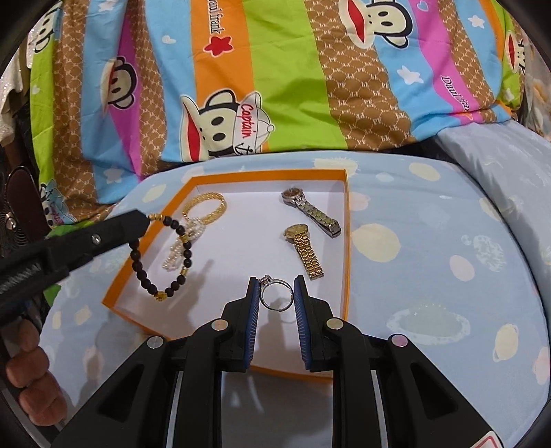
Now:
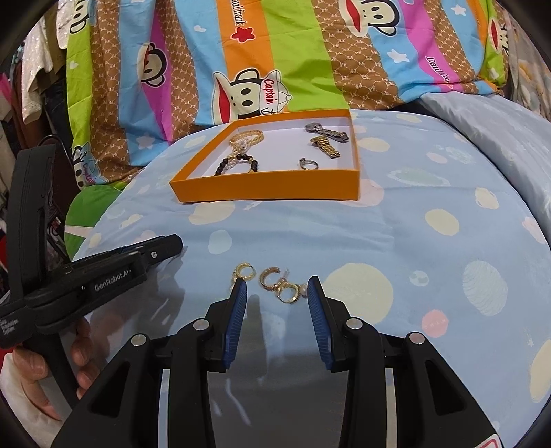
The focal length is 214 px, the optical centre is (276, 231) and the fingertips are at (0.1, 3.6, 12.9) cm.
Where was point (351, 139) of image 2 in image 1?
[344, 231]
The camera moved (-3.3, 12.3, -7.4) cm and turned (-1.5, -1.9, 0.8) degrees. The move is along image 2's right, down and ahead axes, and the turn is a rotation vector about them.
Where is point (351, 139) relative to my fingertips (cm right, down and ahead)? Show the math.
Same point in image 1: (344, 231)
Lens distortion: too large to triangulate
Estimated depth ≈ 26.5 cm
Right of the camera ≈ 10.3 cm
Down from the camera ≈ -12.8 cm
From the fingertips = (right, down, depth) - fingertips = (10.3, -12.8, 26.5) - (0.1, 3.6, 12.9) = (10.2, -16.4, 13.6) cm
Would closing now pinch that exact spot? no
